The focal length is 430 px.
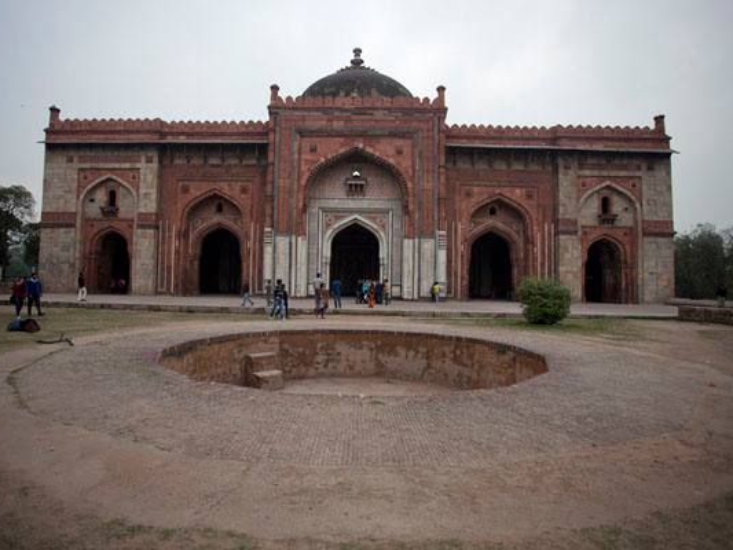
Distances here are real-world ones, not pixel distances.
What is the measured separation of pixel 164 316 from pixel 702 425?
36.9 feet

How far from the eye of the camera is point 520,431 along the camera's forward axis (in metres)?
3.02

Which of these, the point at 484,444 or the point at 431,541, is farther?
the point at 484,444

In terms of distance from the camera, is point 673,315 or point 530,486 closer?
point 530,486

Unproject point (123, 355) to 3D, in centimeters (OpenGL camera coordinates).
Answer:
(-309, -102, -539)

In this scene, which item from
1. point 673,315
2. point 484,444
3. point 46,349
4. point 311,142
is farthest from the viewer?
point 311,142

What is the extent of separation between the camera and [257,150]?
19.6 metres

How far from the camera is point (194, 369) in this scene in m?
6.59

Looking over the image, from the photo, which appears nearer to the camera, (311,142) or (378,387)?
(378,387)

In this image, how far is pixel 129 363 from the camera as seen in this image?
194 inches

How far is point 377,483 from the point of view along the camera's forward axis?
87.6 inches

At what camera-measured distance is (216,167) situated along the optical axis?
19694 millimetres

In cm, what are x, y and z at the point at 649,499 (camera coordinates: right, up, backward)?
(140, -111, -216)

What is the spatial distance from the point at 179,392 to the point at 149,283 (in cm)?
1757

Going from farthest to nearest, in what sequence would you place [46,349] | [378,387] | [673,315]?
[673,315], [378,387], [46,349]

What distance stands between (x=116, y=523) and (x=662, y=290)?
22.9 meters

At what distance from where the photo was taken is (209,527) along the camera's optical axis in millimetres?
1802

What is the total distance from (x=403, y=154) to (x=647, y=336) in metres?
12.2

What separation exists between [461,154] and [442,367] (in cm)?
1406

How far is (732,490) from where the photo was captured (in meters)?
2.28

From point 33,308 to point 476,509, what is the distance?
1441cm

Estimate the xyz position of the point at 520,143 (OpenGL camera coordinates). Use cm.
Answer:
(692, 592, -1955)

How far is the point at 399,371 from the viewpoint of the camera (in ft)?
27.6
